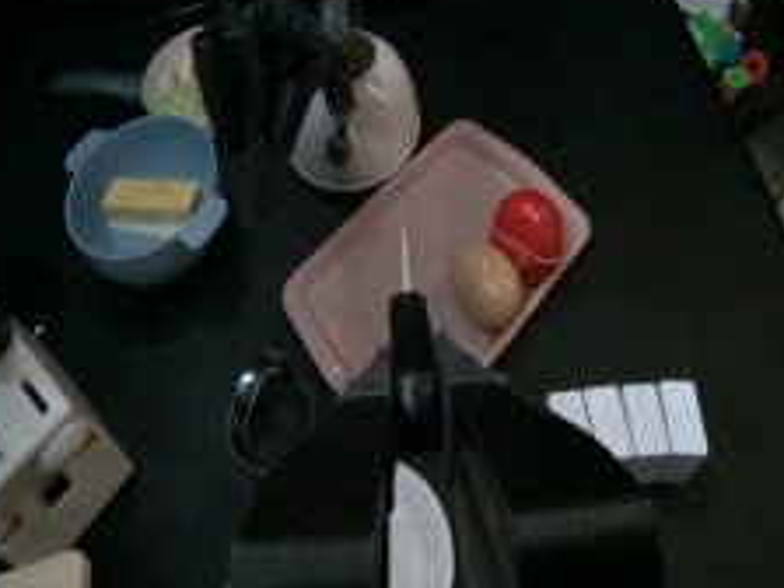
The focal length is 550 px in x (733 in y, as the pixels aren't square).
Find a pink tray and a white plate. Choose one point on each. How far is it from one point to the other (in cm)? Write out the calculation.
Pink tray: pixel (449, 190), depth ≈ 47.9 cm
White plate: pixel (421, 554), depth ≈ 34.1 cm
Gap in the image plane ≈ 19.0 cm
Depth gap = 47.9 − 34.1 = 13.8 cm
Distance = √(gap in the image plane² + depth gap²) = √(19.0² + 13.8²) = 23.5 cm
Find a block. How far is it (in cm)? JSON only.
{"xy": [127, 197], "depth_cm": 44.0}
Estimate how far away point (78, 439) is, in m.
0.291
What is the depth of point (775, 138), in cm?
97.1
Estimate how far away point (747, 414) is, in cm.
38.3
